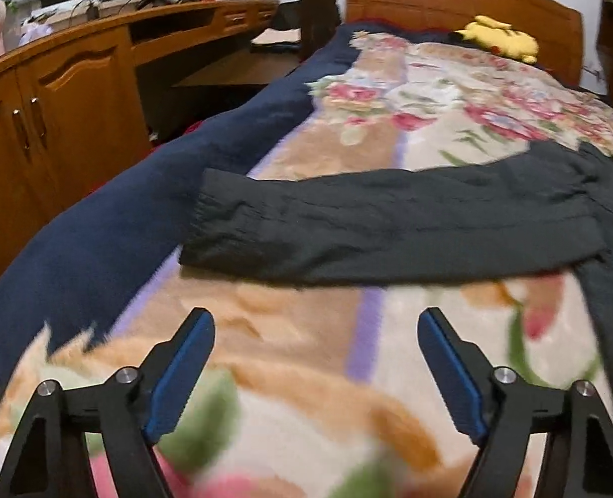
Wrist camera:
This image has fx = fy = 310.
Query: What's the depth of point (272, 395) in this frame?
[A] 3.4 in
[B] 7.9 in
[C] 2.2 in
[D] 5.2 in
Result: [D] 5.2 in
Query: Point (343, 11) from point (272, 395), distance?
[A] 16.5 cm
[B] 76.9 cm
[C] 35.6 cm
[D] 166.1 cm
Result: [D] 166.1 cm
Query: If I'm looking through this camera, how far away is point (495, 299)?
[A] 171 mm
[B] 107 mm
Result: [A] 171 mm
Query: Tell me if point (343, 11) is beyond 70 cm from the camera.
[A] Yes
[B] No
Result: [A] Yes
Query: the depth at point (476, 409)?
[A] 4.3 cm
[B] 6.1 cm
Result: [B] 6.1 cm
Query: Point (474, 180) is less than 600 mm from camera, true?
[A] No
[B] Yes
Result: [B] Yes
